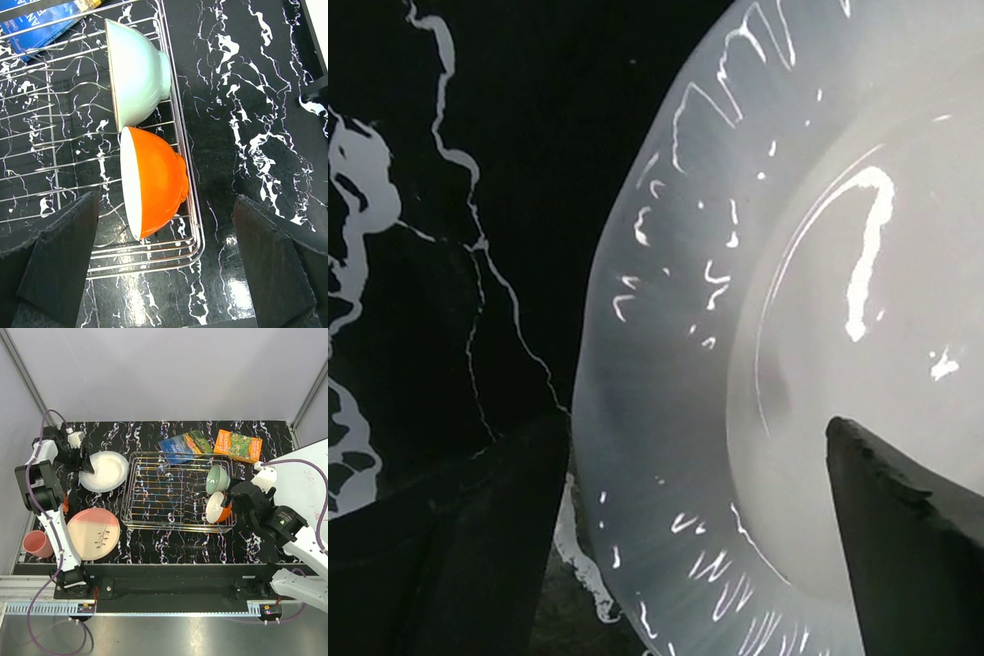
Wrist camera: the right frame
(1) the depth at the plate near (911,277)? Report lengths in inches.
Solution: Estimated at 6.0 inches.
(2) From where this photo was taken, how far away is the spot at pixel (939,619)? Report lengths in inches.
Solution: Close to 3.1 inches.
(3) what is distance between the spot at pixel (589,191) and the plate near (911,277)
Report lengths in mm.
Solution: They're about 80 millimeters apart.
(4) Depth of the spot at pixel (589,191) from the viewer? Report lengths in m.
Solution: Its depth is about 0.139 meters.
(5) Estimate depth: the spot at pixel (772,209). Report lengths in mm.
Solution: Roughly 116 millimeters from the viewpoint.
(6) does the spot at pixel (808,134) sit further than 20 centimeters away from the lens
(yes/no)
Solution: no
